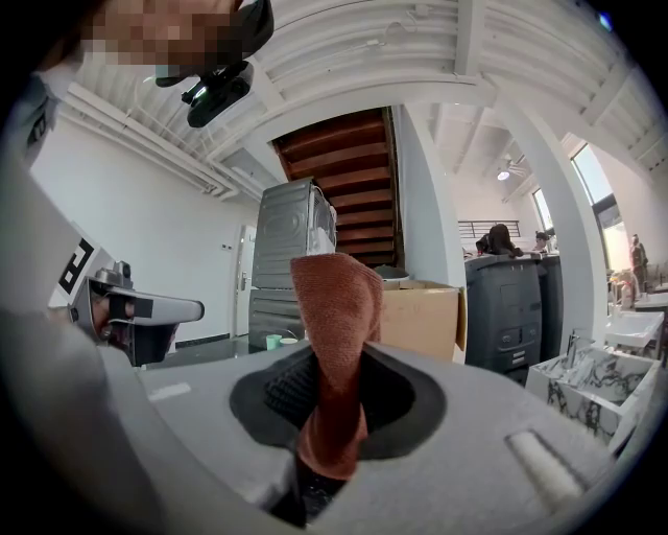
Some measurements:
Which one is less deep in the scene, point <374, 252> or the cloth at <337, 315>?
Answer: cloth at <337, 315>
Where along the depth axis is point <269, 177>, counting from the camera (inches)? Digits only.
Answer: 86.5
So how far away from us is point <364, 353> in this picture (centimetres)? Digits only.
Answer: 9.0
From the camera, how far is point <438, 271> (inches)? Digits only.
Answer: 33.3
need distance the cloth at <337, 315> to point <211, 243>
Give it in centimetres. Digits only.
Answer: 284.7
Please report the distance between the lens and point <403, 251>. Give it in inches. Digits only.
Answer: 98.9
